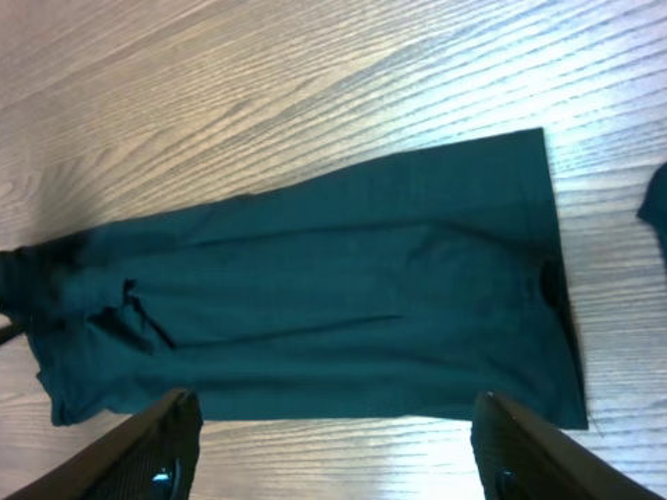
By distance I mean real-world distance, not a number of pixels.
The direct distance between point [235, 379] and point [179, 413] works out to 38.9cm.
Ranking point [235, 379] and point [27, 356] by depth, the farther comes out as point [27, 356].
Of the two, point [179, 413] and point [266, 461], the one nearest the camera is point [179, 413].
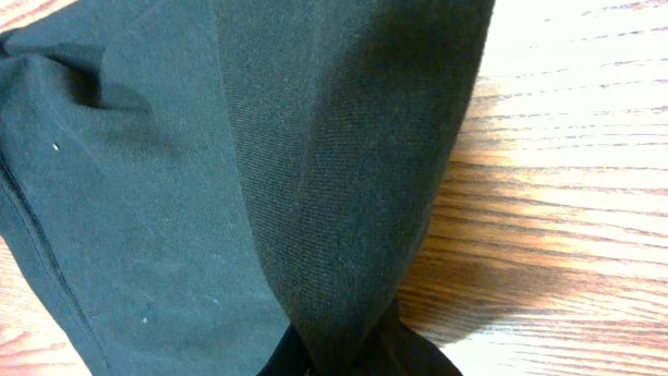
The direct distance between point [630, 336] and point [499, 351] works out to 5.4cm.
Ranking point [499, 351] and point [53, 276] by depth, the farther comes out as point [53, 276].
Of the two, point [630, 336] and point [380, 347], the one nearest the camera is point [380, 347].
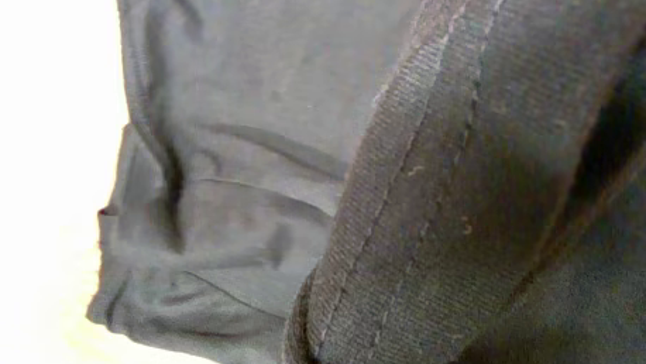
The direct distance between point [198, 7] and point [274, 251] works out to 15.5cm.
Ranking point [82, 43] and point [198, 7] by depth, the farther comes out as point [82, 43].
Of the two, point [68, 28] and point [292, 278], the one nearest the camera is point [292, 278].
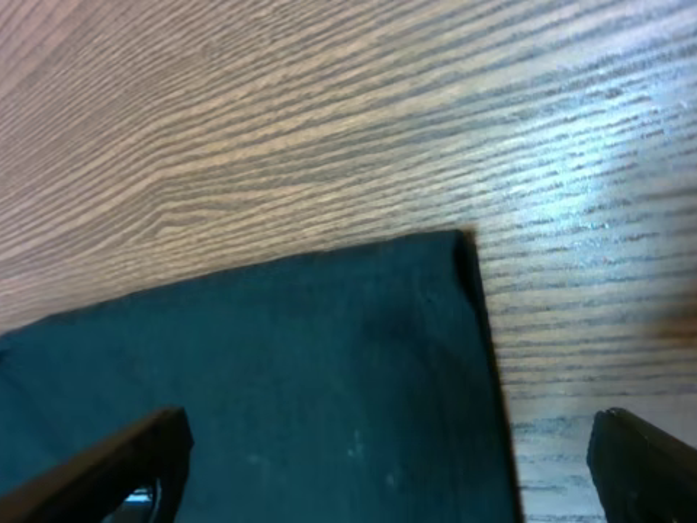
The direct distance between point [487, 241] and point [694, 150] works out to 5.3cm.
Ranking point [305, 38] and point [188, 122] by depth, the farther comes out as point [188, 122].
